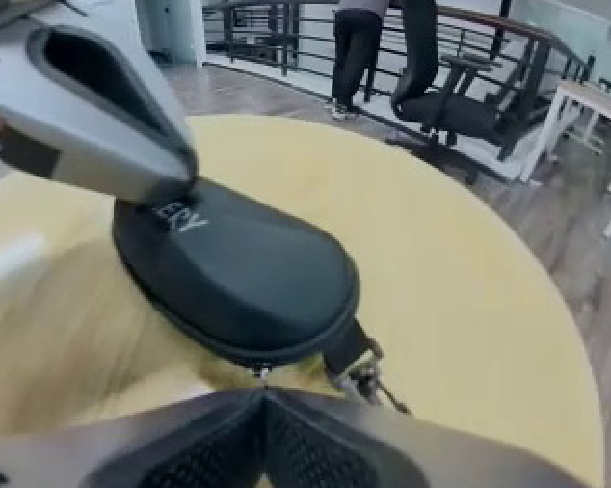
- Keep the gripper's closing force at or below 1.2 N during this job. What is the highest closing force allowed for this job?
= The highest closing force allowed is 1.2 N.
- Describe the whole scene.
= A dark zipped case with pale lettering and a strap with a metal clasp lies on a round, yellowish table. One gripper reaches in from the upper left to the case, and another is at its zipper from the bottom edge. Behind the table are an office chair, a person standing by a dark railing, and part of a white table.
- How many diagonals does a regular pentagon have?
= Five diagonals
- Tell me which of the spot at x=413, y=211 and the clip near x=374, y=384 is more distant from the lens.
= spot at x=413, y=211
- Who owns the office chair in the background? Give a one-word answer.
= Unknown
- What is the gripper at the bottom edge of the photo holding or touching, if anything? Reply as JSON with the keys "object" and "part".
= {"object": "dark zipped case", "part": "small metal zipper pull"}
